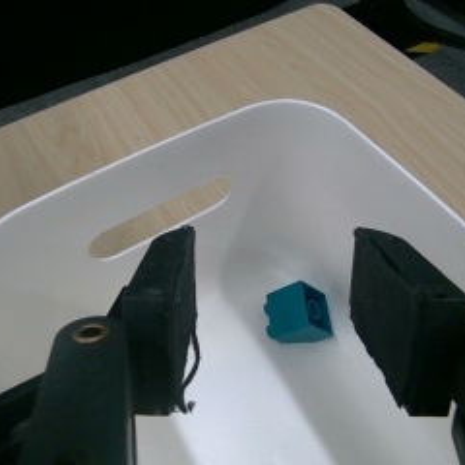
Give your best guess for how wide the block near (299, 312) is. (in cm) Roughly is fine.
=> Around 4cm
Which is farther from the spot the photo was taken from, the block near (299, 312) or the bin near (22, 241)?
=> The block
